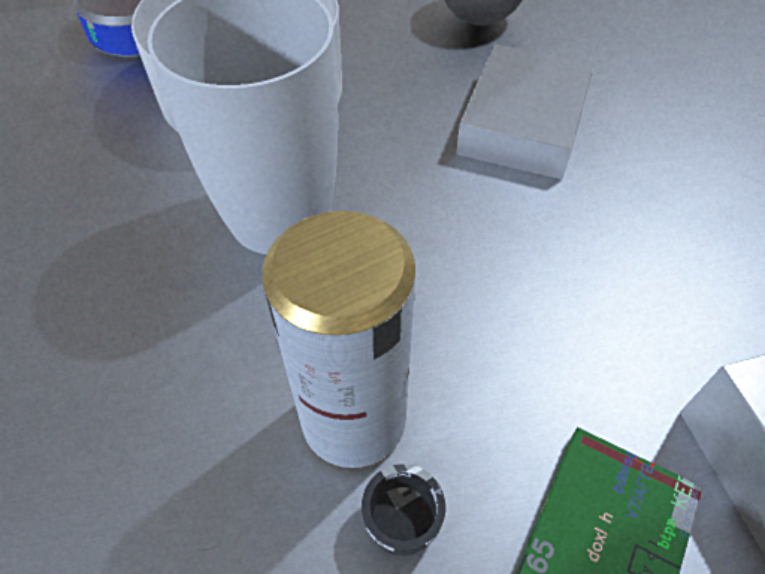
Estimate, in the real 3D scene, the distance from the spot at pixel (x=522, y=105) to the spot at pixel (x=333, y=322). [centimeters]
~28.1 cm

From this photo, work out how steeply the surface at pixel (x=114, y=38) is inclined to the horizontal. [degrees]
~90°

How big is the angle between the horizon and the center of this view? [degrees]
~55°

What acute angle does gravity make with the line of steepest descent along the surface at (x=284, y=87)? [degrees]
~1°

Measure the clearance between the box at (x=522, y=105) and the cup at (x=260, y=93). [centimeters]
~9.1 cm

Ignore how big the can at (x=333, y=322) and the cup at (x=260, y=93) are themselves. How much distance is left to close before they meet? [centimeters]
~7.9 cm

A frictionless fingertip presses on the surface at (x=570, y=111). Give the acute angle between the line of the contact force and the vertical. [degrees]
~0°

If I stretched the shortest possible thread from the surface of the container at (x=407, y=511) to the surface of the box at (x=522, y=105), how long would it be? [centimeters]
~22.6 cm

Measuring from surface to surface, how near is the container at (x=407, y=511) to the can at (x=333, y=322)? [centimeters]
~1.0 cm

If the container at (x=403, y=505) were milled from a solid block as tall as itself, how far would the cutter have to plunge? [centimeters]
~1.8 cm

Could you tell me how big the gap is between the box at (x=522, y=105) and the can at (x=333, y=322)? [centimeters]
~17.9 cm

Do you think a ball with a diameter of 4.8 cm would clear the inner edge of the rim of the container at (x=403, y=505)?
Nope

